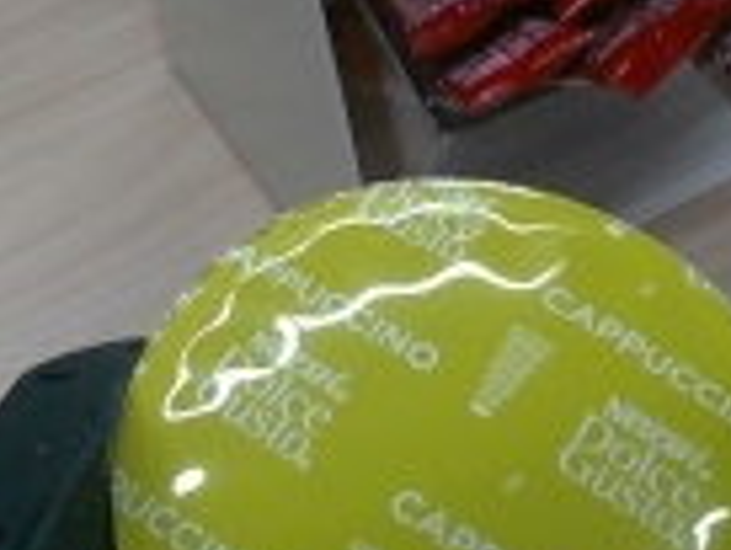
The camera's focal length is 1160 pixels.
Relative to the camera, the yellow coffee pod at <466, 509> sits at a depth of 0.080 m.
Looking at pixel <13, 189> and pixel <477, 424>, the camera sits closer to pixel <477, 424>.
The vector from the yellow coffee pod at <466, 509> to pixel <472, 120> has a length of 0.123 m.
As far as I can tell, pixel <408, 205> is 0.093 m from the camera.
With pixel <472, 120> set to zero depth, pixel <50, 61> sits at 0.151 m.
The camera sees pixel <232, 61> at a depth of 0.275 m.
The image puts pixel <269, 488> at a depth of 0.082 m.
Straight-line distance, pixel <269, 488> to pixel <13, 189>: 0.249 m.
